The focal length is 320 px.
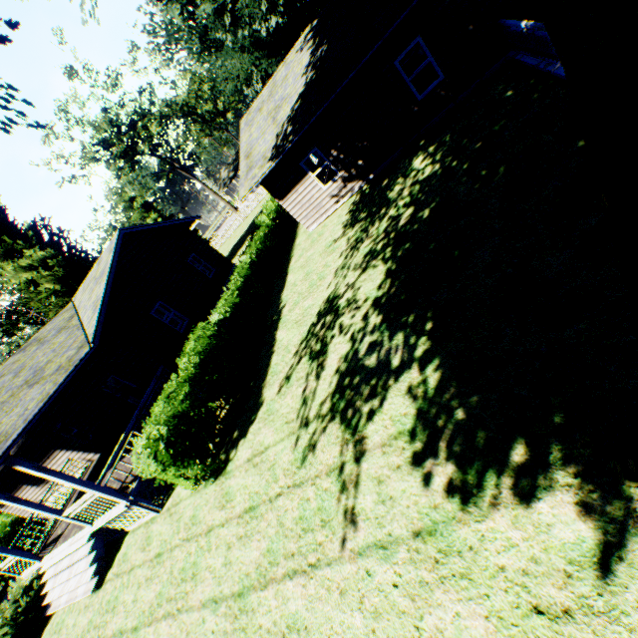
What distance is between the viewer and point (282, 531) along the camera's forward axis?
19.3 feet

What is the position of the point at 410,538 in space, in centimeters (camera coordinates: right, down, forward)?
(120, 289, 419)

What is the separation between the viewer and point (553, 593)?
2982mm

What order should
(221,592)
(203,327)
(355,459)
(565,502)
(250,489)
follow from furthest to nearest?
(203,327) → (250,489) → (221,592) → (355,459) → (565,502)

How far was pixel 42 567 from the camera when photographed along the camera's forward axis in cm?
1341

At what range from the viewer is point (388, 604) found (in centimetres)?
393

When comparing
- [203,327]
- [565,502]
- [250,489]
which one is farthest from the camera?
[203,327]

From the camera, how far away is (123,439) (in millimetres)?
10453

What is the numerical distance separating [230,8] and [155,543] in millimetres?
28068

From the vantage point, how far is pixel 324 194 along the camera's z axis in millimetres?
14930

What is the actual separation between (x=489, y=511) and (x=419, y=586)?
1.24 meters

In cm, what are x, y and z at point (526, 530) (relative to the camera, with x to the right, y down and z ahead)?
(221, 225, 338)

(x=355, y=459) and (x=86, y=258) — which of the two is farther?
(x=86, y=258)

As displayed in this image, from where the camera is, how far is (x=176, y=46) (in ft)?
82.1

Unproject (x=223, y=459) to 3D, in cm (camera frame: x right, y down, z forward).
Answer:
(-272, 400, 912)

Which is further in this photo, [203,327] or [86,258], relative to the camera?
[86,258]

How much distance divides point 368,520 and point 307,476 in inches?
69.8

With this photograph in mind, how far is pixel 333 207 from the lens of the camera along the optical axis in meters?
15.3

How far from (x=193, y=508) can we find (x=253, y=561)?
3.56 m

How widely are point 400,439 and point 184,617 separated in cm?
587

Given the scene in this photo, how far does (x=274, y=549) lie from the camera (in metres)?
5.77

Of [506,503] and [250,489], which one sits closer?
[506,503]

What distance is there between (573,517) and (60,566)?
16.2m
